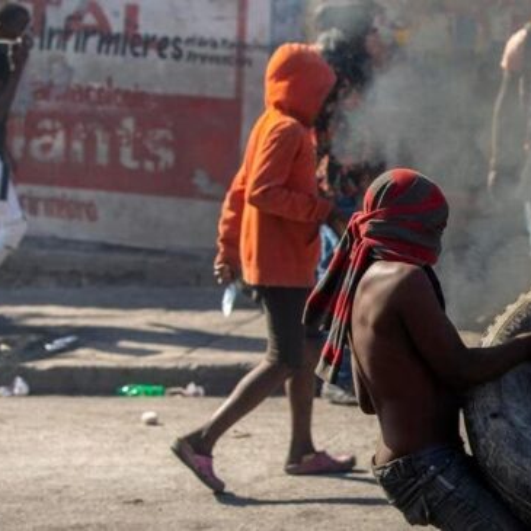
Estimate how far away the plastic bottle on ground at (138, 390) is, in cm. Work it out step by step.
Edge pixels: (117, 390), (165, 390)
Real span ~ 28.2 cm
Span in pixels = 165 - 117 = 48 px
Focal length ~ 1650 px
Distance from the camera = focal length * real span / span in pixels = 1650 * 28.2 / 48 = 969.4 cm
